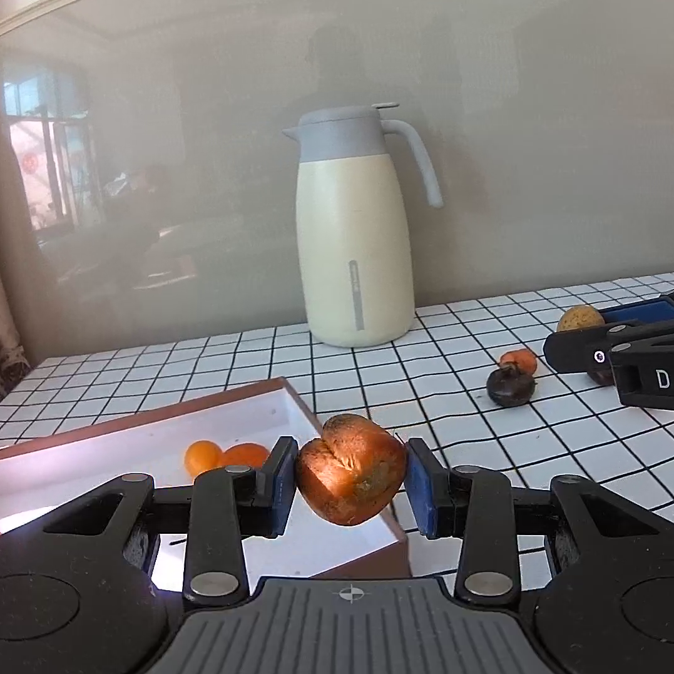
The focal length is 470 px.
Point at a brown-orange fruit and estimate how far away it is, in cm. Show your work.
Position in the image: (350, 470)
Opposite edges: (316, 513), (381, 428)
Apparent span = sqrt((381 - 316)^2 + (513 - 428)^2) = 107 px
Physical span ≈ 3.3 cm
Distance = focal length * physical span / apparent span = 470 * 3.3 / 107 = 14.5 cm
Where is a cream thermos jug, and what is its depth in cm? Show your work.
Position in the image: (353, 247)
Opposite edges: (355, 106), (384, 342)
Apparent span = sqrt((384 - 355)^2 + (342 - 106)^2) = 238 px
Physical span ≈ 26.9 cm
Distance = focal length * physical span / apparent span = 470 * 26.9 / 238 = 53.1 cm
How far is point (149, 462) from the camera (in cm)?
36.1
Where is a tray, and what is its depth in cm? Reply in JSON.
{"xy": [2, 487], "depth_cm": 30.9}
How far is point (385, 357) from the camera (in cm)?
51.7
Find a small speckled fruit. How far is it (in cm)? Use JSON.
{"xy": [576, 318], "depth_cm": 19.9}
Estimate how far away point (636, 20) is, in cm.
53.5
